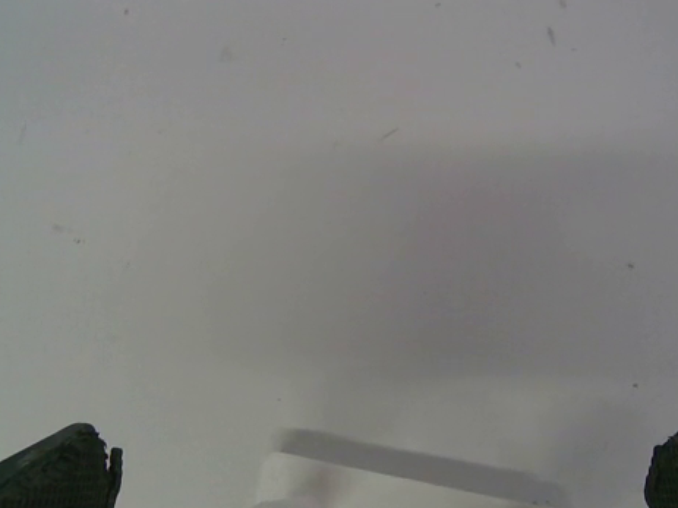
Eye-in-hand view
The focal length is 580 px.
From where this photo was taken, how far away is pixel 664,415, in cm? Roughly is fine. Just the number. 22
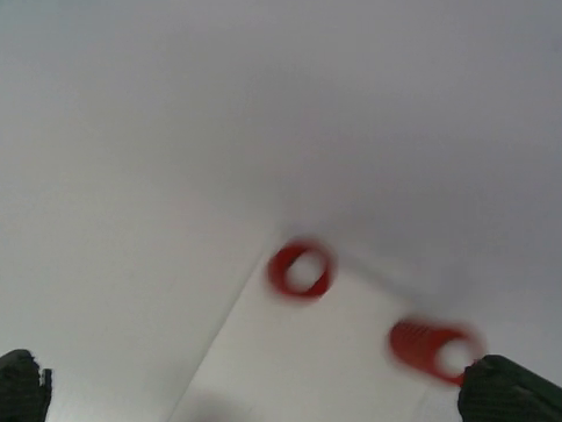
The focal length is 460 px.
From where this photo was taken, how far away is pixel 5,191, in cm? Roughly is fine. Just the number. 27
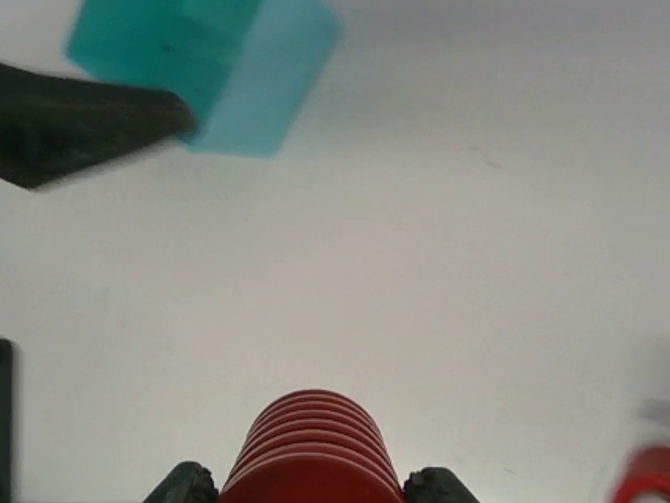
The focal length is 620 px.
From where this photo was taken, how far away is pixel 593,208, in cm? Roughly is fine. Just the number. 30
